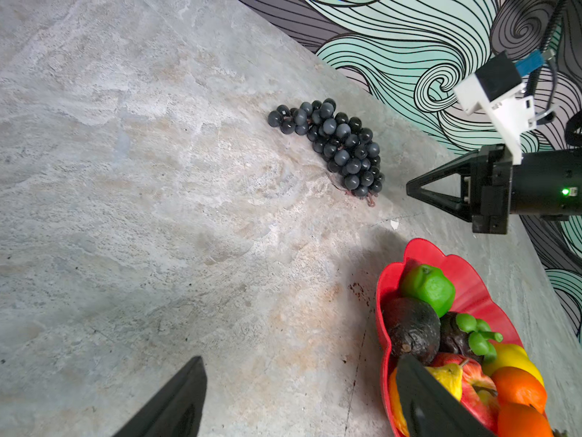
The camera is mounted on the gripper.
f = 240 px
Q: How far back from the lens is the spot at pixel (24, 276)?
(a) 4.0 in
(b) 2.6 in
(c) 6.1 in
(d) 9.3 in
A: c
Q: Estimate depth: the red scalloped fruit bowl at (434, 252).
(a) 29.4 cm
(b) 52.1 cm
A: a
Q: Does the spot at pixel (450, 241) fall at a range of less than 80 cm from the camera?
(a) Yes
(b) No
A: a
